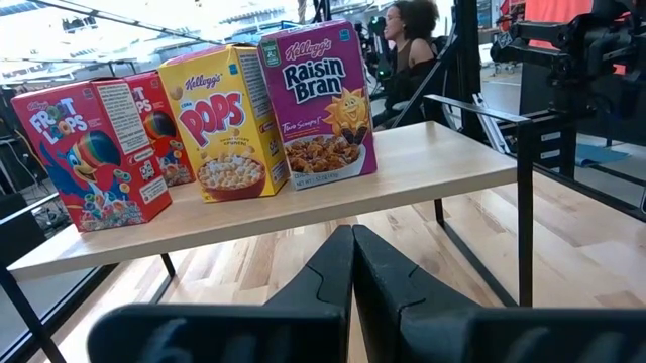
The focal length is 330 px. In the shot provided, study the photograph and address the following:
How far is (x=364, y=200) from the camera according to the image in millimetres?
242

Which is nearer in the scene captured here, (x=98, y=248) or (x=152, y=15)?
(x=98, y=248)

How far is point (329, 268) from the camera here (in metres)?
0.072

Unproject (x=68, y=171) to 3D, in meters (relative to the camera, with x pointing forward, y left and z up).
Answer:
(0.274, 0.218, 0.011)

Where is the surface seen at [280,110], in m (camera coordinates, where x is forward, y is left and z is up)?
(0.261, 0.036, 0.060)

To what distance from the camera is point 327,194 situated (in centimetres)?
26.4

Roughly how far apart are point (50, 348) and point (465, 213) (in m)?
0.498

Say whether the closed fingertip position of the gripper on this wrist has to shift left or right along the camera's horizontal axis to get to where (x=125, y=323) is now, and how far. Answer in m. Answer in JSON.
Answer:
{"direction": "left", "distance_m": 0.031}

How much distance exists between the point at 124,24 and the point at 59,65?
946mm

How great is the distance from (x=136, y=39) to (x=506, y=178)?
5.131 metres

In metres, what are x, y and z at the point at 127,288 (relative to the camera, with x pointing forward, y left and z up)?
(0.474, 0.289, -0.152)

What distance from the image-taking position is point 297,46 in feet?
0.812

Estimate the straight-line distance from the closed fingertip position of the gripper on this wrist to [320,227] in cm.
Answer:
42.3

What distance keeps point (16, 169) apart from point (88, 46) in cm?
175.1

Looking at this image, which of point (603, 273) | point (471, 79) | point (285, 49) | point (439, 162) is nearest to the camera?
point (285, 49)

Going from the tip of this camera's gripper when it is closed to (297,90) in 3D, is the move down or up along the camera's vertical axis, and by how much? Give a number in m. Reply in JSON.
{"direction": "up", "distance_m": 0.094}

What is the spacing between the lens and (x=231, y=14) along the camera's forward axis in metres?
4.194

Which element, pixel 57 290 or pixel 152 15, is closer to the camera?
pixel 57 290

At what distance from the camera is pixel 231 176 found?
0.285m

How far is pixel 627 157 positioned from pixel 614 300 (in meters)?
3.309

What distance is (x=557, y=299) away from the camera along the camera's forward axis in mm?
300

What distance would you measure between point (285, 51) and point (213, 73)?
5.9 cm

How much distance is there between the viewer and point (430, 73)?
72.9cm

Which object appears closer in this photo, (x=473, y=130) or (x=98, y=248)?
(x=98, y=248)

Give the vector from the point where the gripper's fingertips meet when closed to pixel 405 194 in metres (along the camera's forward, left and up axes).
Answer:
(0.131, -0.049, 0.012)

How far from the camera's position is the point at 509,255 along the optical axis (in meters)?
0.373

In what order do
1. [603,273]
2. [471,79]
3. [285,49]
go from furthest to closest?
[471,79] > [603,273] > [285,49]
